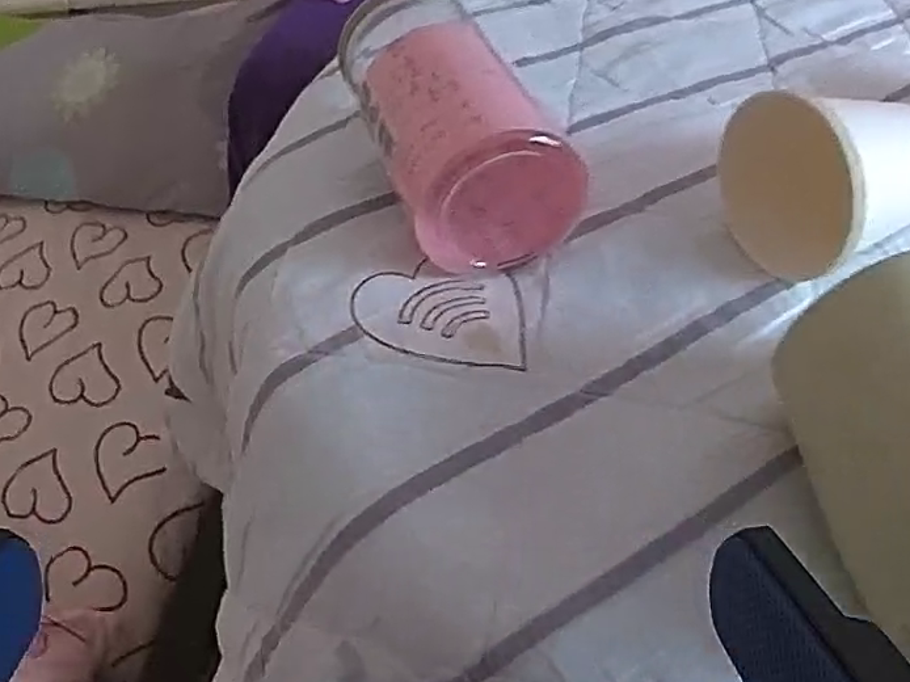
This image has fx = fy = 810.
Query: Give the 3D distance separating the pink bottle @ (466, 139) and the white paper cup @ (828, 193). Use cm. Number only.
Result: 13.3
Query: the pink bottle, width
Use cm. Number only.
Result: 6.1
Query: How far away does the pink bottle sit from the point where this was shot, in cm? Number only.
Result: 27.2
